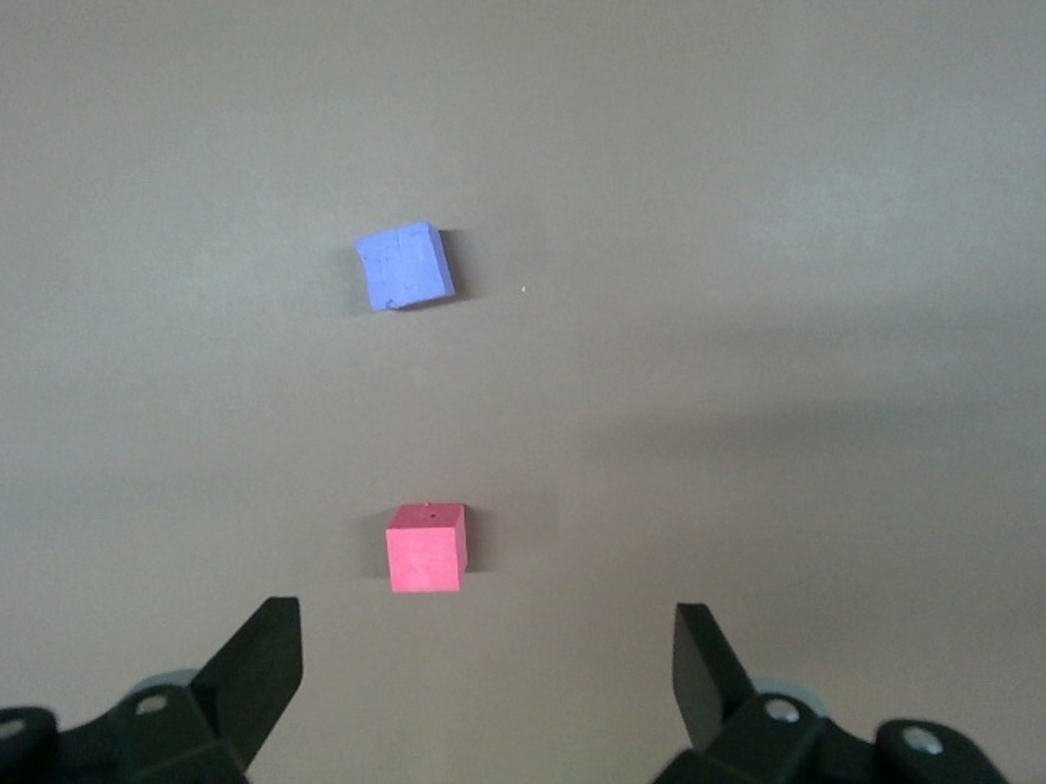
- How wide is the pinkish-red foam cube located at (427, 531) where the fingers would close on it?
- 0.066 m
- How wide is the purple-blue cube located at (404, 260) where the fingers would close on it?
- 0.064 m
